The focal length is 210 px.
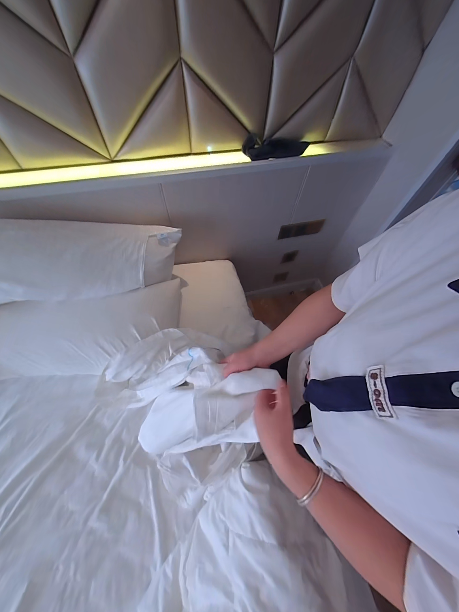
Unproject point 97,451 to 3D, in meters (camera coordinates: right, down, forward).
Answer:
(-0.443, 0.490, 0.714)

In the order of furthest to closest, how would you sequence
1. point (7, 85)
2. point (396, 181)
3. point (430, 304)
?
1. point (396, 181)
2. point (7, 85)
3. point (430, 304)

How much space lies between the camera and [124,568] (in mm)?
582

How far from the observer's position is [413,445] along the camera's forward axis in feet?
0.622

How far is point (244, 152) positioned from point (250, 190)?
13.9cm

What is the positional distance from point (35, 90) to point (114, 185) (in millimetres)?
268

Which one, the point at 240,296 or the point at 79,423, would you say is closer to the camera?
the point at 79,423

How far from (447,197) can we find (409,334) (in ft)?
0.548

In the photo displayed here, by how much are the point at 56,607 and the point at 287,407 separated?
2.695 ft

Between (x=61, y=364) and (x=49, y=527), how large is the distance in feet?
1.512

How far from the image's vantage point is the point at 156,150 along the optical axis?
790 millimetres

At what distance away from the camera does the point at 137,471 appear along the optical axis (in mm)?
694

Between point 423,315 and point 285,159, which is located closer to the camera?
point 423,315

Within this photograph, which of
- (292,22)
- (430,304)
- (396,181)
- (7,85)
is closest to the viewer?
(430,304)

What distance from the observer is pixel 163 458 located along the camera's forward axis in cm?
60.3

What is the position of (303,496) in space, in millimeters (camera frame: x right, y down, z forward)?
(107, 277, 308)

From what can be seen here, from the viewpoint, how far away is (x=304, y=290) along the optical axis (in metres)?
1.590

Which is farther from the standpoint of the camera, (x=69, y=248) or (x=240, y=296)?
(x=240, y=296)

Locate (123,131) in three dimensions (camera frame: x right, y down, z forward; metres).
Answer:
(-0.359, -0.590, 0.718)

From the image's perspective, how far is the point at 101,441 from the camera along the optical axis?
28.73 inches

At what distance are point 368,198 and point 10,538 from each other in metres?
1.833

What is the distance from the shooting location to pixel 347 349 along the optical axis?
275 millimetres

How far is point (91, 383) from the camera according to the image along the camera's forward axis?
0.815 meters
